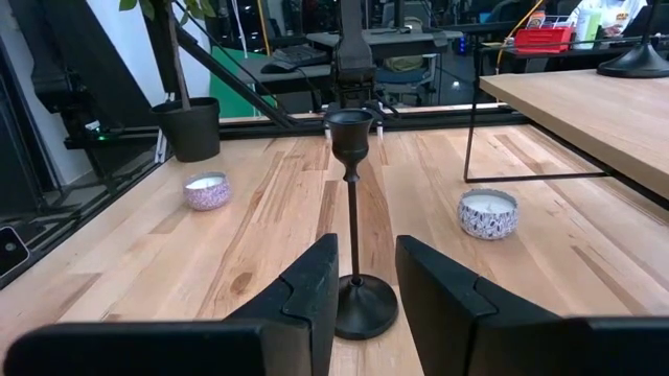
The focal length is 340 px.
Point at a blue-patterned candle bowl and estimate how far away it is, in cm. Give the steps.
Position in the image: (488, 207)
Endpoints: (458, 214), (517, 214)
Span in the image = 517 − 458 = 59 px
Actual span ≈ 5.9 cm
Depth = focal length × actual span ÷ span in the image = 340 × 5.9 ÷ 59 = 34.0 cm
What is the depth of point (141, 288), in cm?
33.3
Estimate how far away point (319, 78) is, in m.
1.093
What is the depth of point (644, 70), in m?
0.346
